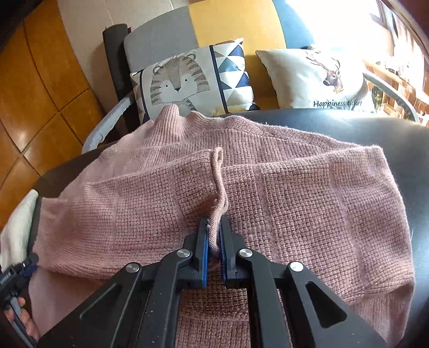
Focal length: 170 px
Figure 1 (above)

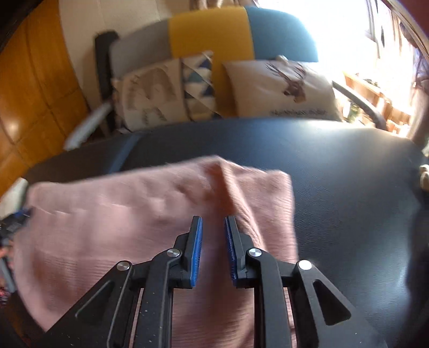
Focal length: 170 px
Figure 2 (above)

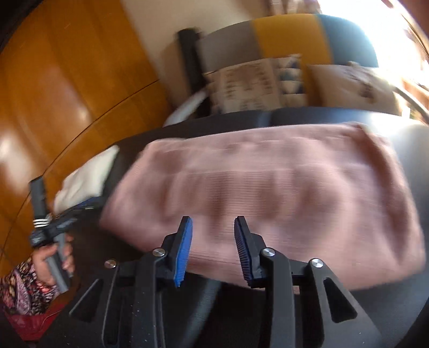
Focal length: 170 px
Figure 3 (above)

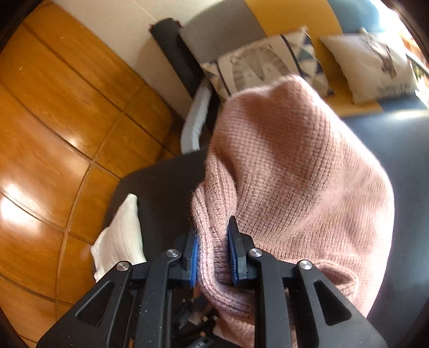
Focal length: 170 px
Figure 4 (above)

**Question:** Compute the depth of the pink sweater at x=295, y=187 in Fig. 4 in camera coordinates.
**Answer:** 10.9 cm

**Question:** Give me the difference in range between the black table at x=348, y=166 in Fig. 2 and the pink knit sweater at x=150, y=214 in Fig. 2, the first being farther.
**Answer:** 5.5 cm

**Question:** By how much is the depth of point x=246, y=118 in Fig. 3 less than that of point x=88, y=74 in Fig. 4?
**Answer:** 25.5 cm

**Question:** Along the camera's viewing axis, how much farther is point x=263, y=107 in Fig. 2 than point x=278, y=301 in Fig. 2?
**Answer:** 51.7 cm

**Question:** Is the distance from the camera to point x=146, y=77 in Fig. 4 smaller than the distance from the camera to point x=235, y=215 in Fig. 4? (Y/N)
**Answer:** N

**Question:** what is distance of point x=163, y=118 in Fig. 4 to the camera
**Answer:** 121.8 cm

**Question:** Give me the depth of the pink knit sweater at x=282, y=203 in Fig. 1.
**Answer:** 11.3 cm

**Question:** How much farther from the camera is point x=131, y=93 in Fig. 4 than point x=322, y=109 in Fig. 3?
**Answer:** 63.8 cm

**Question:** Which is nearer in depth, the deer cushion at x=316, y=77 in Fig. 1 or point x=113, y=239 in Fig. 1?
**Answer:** Point x=113, y=239 in Fig. 1

